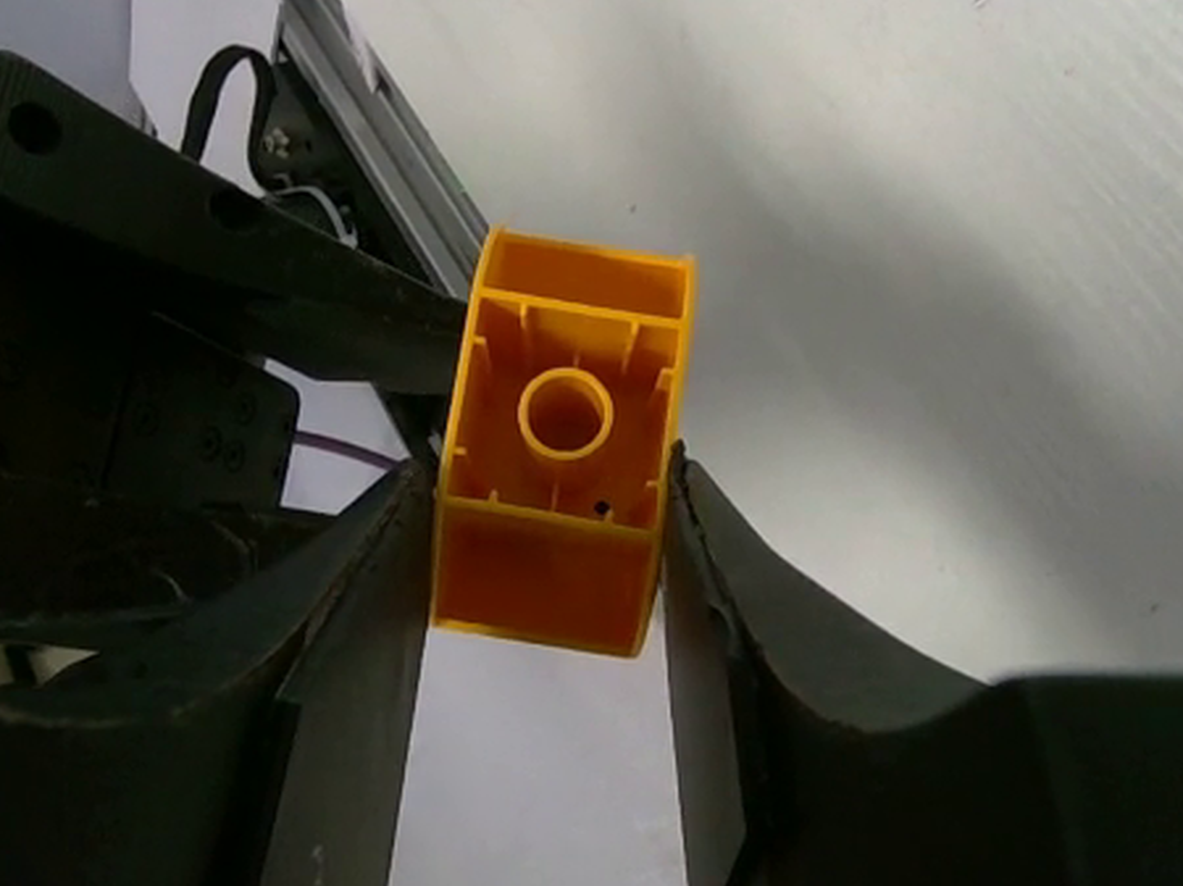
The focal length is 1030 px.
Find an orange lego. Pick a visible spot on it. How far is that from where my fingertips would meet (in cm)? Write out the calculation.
Where the fingertips would meet: pixel (551, 480), depth ≈ 14.9 cm
Orange lego: pixel (574, 356), depth ≈ 15.6 cm
Ahead = object depth - fingertip depth = 15.6 - 14.9 = 0.7 cm
Right of the fingertips ≈ 0.3 cm
Down from the fingertips ≈ -1.8 cm
Total distance = √(ahead² + right² + down²) = √(0.7² + 0.3² + (-1.8)²) = 2.0 cm
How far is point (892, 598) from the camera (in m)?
0.299
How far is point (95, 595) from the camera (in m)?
0.149
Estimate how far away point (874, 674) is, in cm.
7.4
